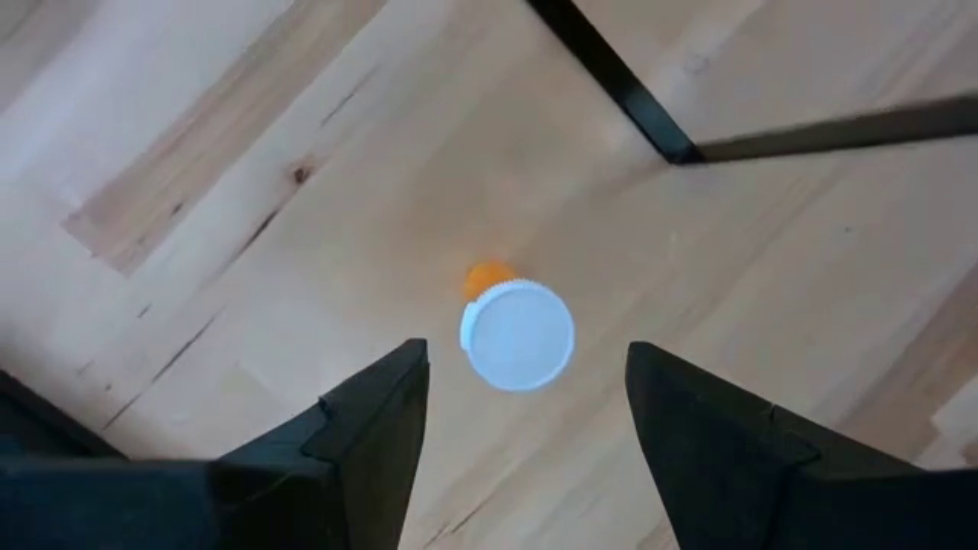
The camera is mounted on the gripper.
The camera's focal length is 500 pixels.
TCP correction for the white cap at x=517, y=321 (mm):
left: 4, up: 6
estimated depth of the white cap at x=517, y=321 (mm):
116
